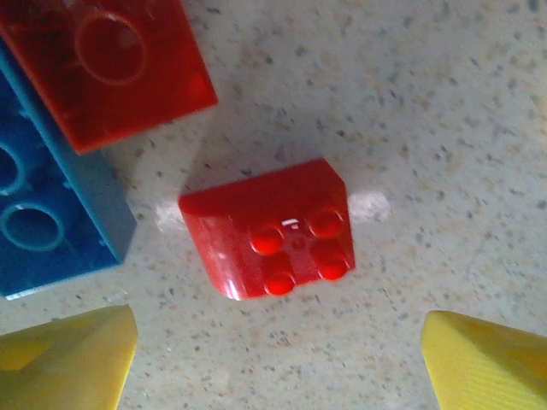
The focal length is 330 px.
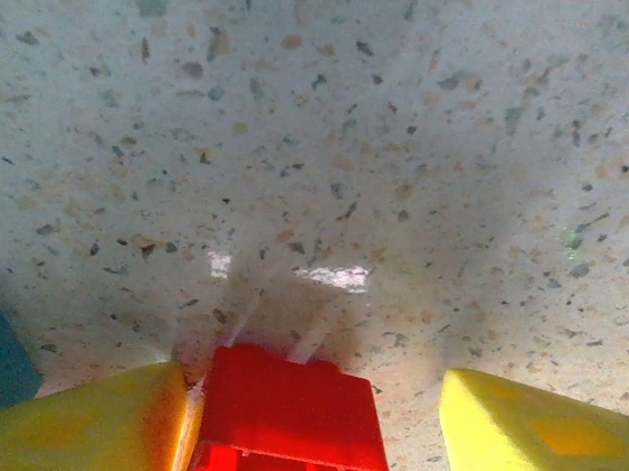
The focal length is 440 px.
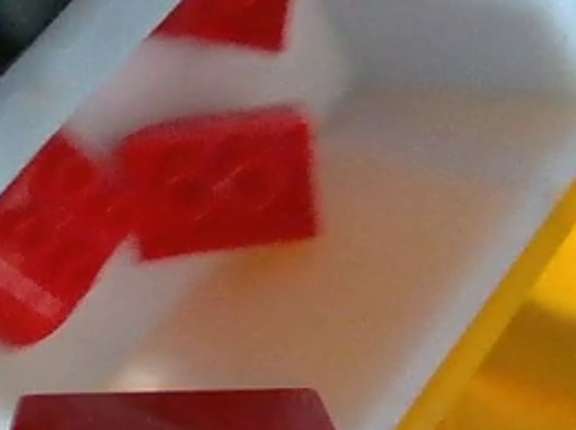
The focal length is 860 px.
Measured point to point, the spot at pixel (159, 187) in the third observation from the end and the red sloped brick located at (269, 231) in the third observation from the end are 38mm apart.
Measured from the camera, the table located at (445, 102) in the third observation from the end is 102mm away.
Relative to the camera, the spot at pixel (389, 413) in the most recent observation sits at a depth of 192mm.
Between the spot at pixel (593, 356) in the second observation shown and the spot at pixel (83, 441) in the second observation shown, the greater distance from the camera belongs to the spot at pixel (593, 356) in the second observation shown.
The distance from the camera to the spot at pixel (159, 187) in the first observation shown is 100mm.
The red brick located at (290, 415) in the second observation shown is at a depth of 80mm.
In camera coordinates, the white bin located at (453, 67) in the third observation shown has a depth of 244mm.
